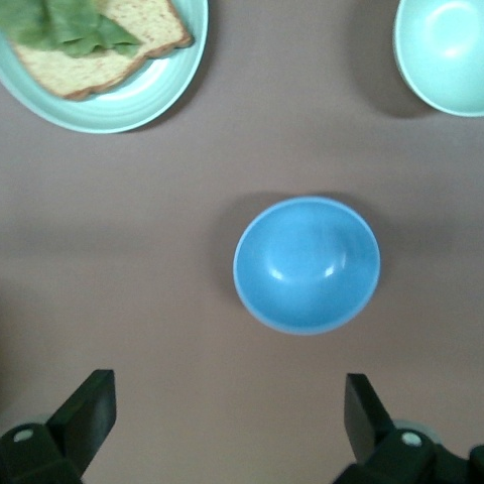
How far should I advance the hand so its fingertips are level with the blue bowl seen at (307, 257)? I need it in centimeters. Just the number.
24.0
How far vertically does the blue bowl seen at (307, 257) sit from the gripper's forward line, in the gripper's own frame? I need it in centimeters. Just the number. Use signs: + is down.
-3.0
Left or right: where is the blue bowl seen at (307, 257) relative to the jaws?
right
